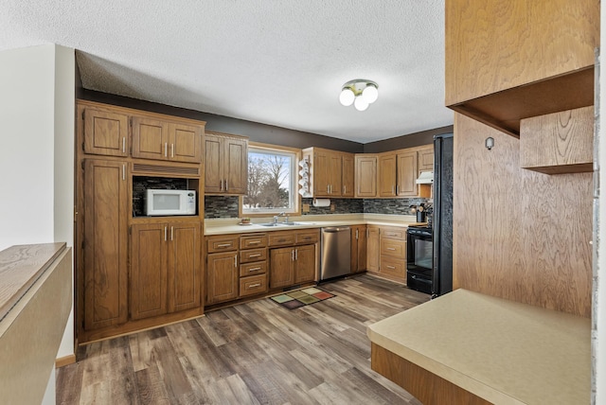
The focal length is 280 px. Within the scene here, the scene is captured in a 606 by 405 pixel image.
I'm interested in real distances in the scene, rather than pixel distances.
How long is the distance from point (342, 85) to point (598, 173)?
8.92 feet

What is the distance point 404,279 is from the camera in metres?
4.27

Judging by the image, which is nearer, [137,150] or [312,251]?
[137,150]

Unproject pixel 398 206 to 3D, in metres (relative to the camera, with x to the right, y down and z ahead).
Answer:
(1.77, 0.08, 5.13)

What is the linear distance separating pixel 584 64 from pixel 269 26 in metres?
1.85

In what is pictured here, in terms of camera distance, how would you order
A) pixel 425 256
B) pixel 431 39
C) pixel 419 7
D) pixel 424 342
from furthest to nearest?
pixel 425 256, pixel 431 39, pixel 419 7, pixel 424 342

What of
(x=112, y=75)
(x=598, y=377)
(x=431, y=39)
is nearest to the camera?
(x=598, y=377)

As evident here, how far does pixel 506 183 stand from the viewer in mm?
1188

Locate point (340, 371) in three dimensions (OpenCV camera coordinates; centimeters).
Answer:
(29, 129, 211)

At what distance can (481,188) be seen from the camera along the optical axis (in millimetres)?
1261

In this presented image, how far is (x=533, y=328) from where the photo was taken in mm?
879

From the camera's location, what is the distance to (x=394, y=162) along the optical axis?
489cm

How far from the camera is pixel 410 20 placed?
1.84m

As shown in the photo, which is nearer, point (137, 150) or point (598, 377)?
point (598, 377)

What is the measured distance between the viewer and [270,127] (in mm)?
4434

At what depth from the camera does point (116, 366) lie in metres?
2.15

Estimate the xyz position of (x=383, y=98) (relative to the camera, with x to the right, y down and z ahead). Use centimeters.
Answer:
(95, -123, 328)

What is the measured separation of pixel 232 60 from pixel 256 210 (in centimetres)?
241

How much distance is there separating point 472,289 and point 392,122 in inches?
136

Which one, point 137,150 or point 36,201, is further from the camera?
point 137,150

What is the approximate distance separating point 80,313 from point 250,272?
168 centimetres

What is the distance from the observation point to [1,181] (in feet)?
6.65

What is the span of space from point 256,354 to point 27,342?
1909 millimetres
